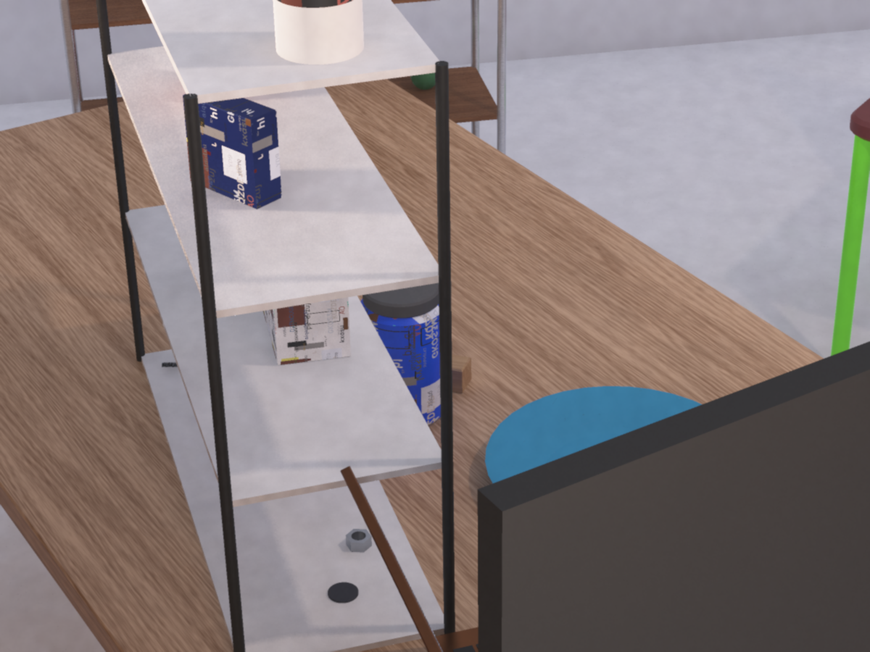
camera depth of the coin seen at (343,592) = 5 ft.
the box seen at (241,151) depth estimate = 5 ft.
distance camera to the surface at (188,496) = 5 ft.
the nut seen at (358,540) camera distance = 5 ft.
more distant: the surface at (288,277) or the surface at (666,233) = The surface at (666,233).
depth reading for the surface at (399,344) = 6 ft.
